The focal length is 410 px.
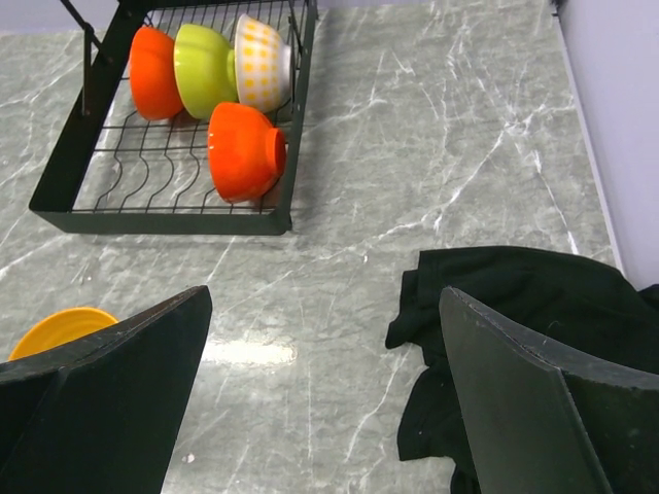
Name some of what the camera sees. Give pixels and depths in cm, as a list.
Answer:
- red-orange bowl [154, 71]: 47.4 cm
- dish rack [154, 220]: 43.4 cm
- black cloth [556, 293]: 38.4 cm

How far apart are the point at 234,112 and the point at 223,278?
182 mm

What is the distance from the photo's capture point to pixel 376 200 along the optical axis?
18.89 inches

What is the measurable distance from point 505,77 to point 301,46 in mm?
272

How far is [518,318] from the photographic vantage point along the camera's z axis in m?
0.390

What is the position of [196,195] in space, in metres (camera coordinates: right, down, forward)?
(-0.179, -0.063, 0.510)

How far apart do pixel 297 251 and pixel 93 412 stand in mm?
387

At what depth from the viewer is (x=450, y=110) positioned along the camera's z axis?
0.522 m

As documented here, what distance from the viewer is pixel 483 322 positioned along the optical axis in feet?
0.348

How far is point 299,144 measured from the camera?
0.497 metres

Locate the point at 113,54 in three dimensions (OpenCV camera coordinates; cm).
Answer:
(-31.5, -26.9, 56.4)

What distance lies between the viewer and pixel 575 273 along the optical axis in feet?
1.306

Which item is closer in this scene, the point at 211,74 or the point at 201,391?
the point at 201,391

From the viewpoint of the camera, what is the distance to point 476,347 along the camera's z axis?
0.111 metres

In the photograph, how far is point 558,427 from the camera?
2.78 inches

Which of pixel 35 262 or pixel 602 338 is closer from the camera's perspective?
pixel 602 338

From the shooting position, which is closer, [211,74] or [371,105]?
[211,74]

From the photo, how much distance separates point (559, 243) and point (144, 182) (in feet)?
1.617
